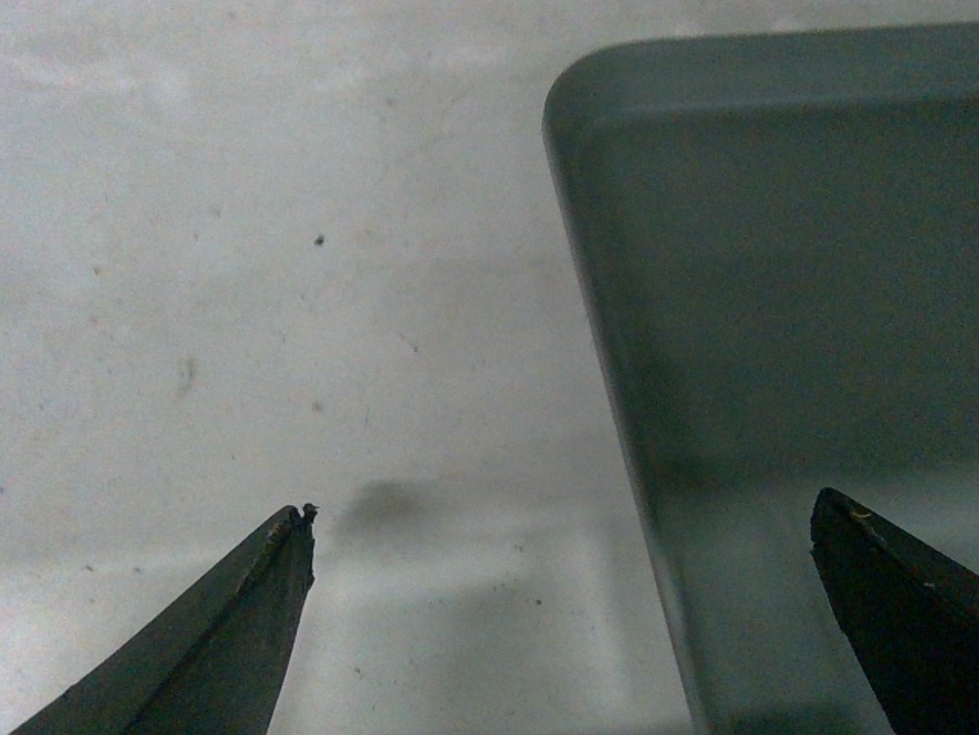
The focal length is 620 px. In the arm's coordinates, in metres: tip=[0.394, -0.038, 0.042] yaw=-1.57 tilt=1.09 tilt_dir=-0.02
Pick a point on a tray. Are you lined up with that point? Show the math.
Tray: pixel (796, 276)
Where the gripper would land if lowered straight down: (546, 542)
Offset right in the picture ≈ 0.063 m
Offset up in the picture ≈ 0.063 m
Picture right, in the arm's axes = (cos(yaw), sin(yaw)) = (cos(-1.57), sin(-1.57)) = (0.001, -1.000)
Picture up, in the arm's axes = (-sin(yaw), cos(yaw)) = (1.000, 0.001)
Move = offset right * picture right + offset up * picture up = 0.063 * (0.001, -1.000) + 0.063 * (1.000, 0.001) = (0.063, -0.063) m
Goal = tip + move = (0.394, -0.038) + (0.063, -0.063) = (0.457, -0.101) m
Length of the move = sqrt(0.063^2 + (-0.063)^2) = 0.089 m
Lined up (within 0.02 m)? 0.089 >= 0.02, so no
